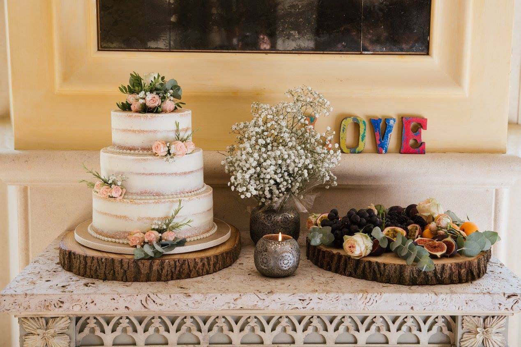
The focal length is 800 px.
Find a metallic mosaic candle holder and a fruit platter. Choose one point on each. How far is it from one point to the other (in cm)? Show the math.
Metallic mosaic candle holder: at (276, 255), depth ≈ 154.9 cm
Fruit platter: at (400, 244), depth ≈ 155.3 cm
Gap in the image plane ≈ 24.0 cm
Depth gap = 155.3 - 154.9 = 0.4 cm
Distance = √(gap in the image plane² + depth gap²) = √(24.0² + 0.4²) = 24.0 cm
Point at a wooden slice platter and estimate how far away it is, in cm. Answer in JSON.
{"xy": [398, 267], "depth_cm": 153.5}
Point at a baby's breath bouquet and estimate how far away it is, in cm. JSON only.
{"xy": [283, 151], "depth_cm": 164.8}
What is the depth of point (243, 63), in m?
1.846
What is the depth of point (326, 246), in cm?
163.7
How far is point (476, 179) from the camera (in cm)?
185.9
